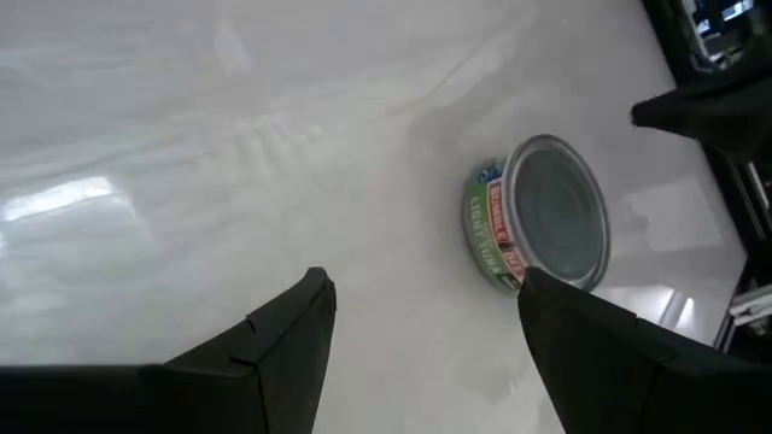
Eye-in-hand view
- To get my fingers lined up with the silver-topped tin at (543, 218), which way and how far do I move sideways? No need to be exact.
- Right by 0.07m.
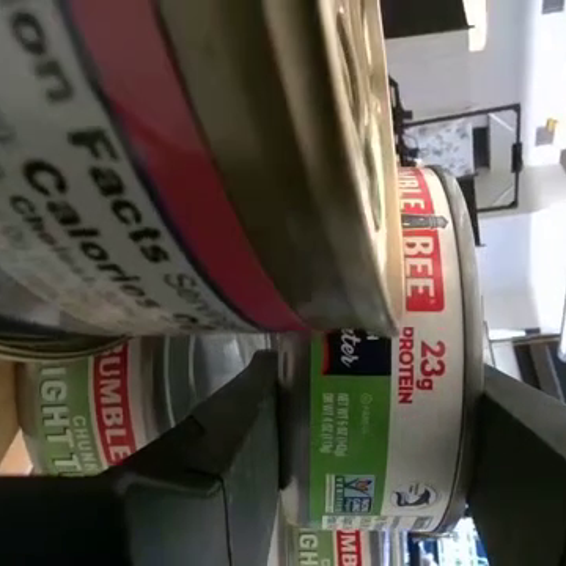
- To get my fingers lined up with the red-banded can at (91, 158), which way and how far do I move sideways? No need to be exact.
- Left by 0.03m.
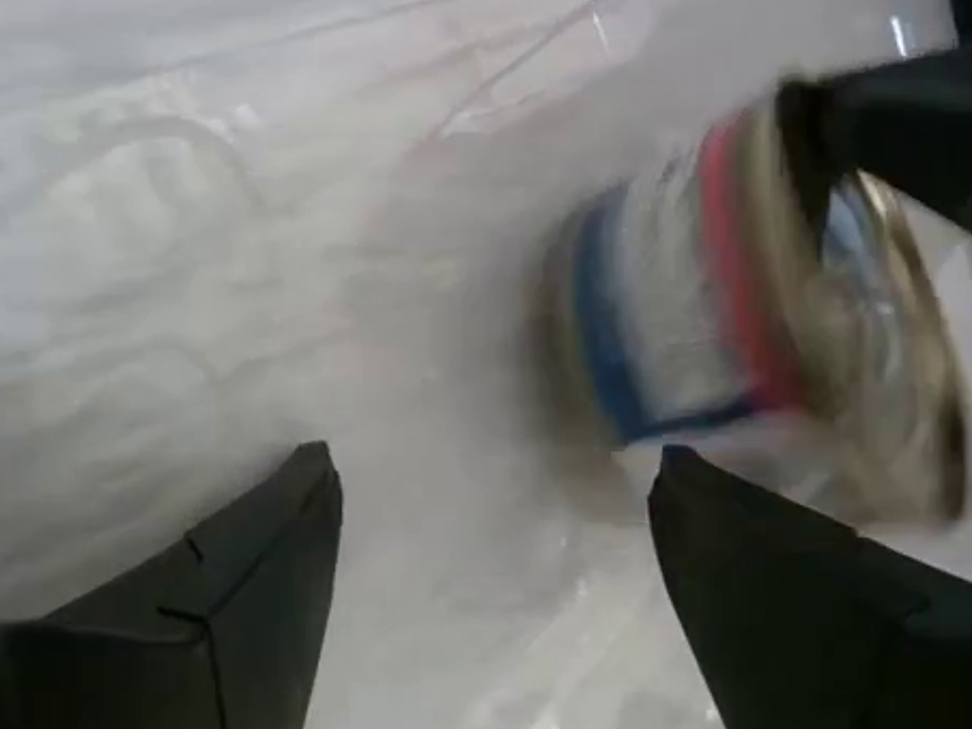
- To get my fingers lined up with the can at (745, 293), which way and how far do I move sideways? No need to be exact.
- Right by 0.04m.
